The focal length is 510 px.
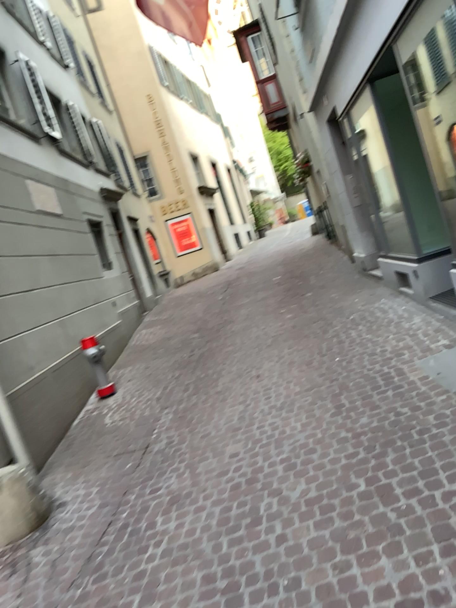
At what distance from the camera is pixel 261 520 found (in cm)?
272

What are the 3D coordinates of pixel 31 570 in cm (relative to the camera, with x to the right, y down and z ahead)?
(-122, 164, 313)

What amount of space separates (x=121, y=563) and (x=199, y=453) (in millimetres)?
1089

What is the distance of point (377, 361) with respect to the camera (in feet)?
14.1

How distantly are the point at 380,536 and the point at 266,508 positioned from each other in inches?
29.0

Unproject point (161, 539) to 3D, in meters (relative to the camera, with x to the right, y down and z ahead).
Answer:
(-0.39, 1.37, 2.95)

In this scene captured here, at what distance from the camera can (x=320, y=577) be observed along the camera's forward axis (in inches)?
85.1

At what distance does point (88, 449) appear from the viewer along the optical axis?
472 centimetres

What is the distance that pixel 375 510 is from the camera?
2.41 metres

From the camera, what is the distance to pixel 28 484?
3.69m

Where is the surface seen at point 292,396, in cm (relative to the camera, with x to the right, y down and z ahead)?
(53, 79, 427)

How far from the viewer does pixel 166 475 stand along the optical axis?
372 centimetres

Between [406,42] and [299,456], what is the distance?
3110 millimetres

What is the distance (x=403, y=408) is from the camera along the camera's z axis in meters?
3.27

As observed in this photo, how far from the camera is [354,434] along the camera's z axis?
10.5 ft
